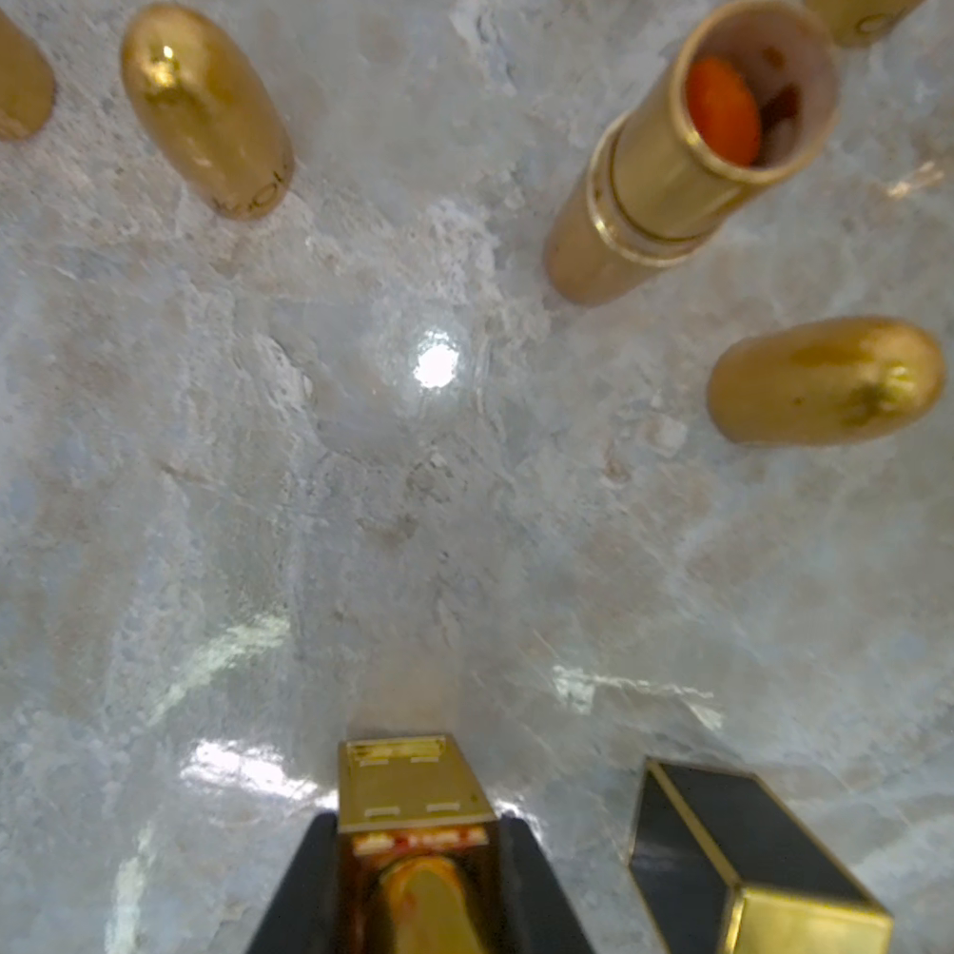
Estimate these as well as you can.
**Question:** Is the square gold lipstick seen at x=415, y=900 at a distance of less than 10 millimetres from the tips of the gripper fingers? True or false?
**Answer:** false

